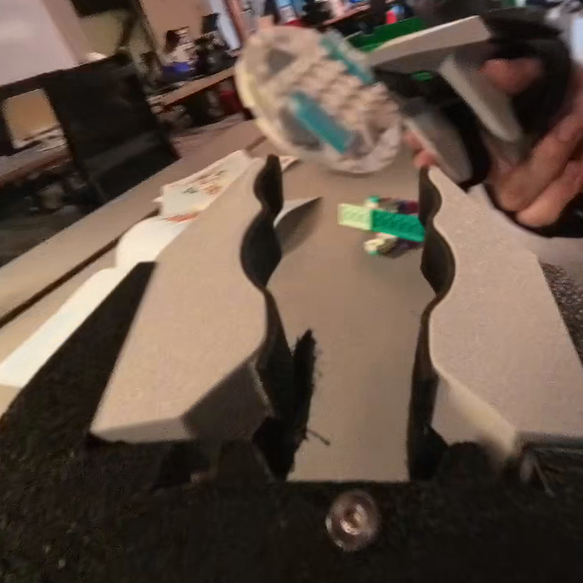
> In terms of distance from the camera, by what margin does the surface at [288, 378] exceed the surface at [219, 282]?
6 inches
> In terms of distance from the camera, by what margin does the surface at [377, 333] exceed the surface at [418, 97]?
2 inches
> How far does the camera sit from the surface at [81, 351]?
3 inches
